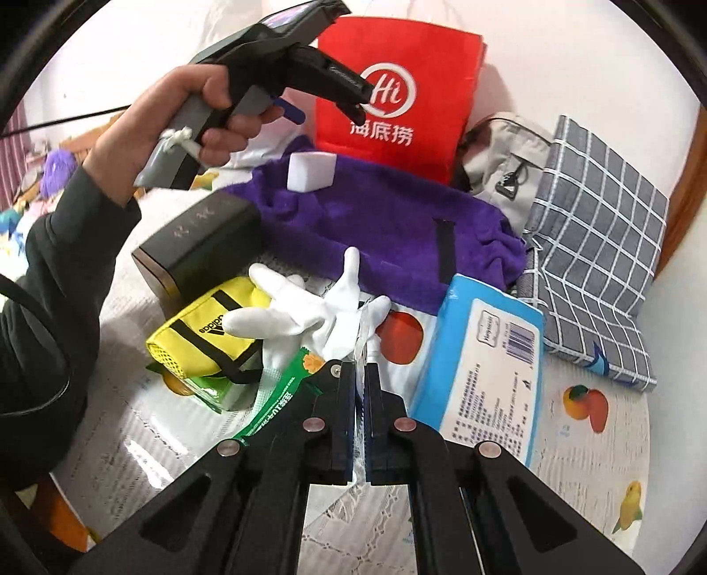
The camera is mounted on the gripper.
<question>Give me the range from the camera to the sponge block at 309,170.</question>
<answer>Roughly 314 mm.</answer>
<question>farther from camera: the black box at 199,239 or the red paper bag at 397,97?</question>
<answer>The more distant is the red paper bag.</answer>
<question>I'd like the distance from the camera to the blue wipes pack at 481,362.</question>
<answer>163 mm, roughly.</answer>
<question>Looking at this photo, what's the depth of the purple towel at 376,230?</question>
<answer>321 mm.</answer>
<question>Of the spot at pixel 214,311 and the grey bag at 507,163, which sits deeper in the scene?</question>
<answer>Probably the grey bag at 507,163.</answer>
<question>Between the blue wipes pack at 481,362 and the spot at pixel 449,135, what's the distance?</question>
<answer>Straight line: 308 mm.</answer>
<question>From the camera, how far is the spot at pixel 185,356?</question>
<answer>About 153 mm.</answer>
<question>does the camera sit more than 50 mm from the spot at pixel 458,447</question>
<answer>yep</answer>
